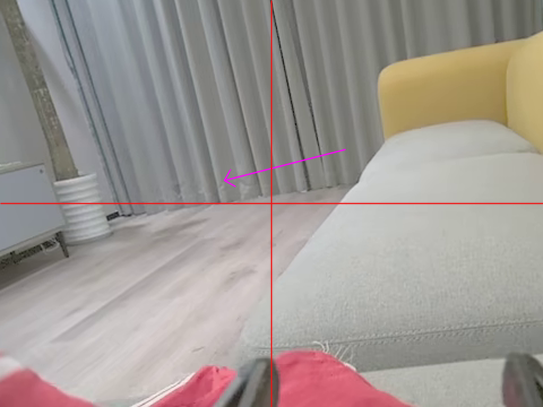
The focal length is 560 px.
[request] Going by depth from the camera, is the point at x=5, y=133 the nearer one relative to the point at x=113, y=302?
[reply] no
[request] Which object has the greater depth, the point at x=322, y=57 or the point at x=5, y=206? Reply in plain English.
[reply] Depth comparison of the point at x=322, y=57 and the point at x=5, y=206: the farther is the point at x=322, y=57.
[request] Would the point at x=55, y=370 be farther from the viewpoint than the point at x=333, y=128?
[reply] no
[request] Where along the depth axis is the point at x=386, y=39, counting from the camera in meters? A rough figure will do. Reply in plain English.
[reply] Looking through the camera, the point at x=386, y=39 is about 3.5 meters away.
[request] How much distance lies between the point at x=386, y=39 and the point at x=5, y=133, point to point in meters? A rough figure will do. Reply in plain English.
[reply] Measured in 3D, the distance from the point at x=386, y=39 to the point at x=5, y=133 is 2.2 meters.
